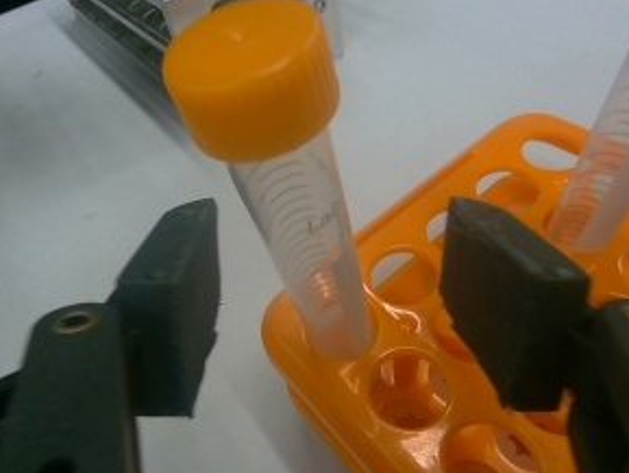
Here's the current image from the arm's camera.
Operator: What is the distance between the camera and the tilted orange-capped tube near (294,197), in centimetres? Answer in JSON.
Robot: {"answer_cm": 6.8}
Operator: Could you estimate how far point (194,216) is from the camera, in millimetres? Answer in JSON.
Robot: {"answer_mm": 90}
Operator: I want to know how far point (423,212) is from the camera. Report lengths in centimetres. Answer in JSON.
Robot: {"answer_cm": 14.2}
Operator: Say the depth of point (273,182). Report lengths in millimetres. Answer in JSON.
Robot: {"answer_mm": 64}
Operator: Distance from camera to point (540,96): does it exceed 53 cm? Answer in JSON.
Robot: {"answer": false}
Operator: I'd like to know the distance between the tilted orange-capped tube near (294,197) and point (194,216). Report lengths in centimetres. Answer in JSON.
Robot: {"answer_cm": 3.0}
